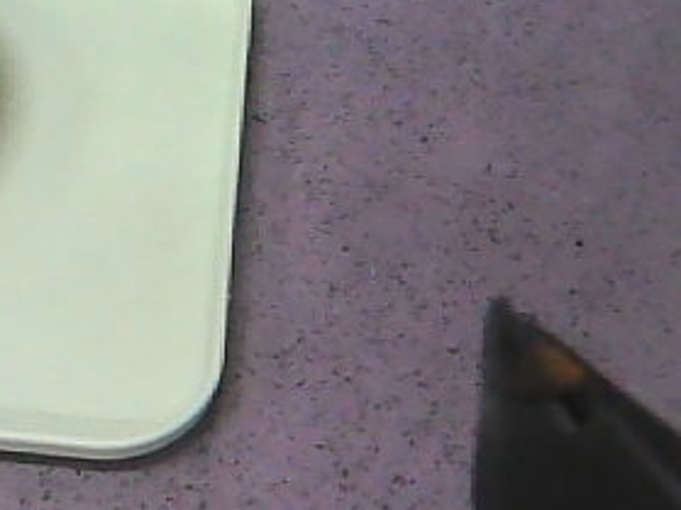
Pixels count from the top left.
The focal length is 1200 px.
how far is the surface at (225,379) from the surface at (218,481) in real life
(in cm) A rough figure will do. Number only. 4
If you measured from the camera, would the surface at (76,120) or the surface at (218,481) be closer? surface at (218,481)
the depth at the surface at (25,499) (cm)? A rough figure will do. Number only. 34
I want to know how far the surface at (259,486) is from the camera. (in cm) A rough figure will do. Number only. 35
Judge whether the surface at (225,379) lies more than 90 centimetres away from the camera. No
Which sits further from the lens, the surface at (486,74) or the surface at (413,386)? surface at (486,74)
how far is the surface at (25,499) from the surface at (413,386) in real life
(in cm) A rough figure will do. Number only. 12
